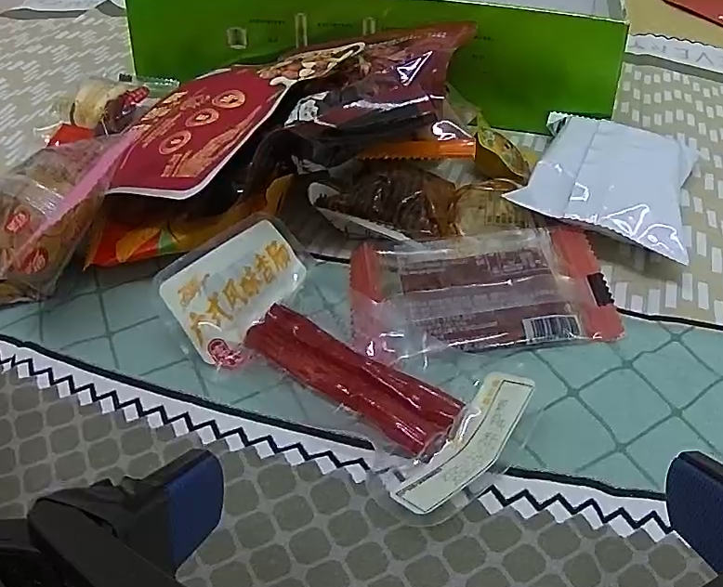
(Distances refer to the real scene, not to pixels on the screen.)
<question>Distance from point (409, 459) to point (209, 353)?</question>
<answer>77 mm.</answer>
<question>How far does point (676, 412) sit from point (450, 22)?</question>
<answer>213 mm.</answer>
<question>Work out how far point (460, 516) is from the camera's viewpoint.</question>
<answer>185 mm.</answer>
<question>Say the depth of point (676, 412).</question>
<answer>208 mm.</answer>
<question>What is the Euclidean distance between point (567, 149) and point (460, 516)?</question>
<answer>174 mm.</answer>
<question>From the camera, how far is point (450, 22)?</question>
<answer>319 mm.</answer>
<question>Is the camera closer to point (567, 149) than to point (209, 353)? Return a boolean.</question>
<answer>False</answer>
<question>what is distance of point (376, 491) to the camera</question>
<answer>192 mm.</answer>
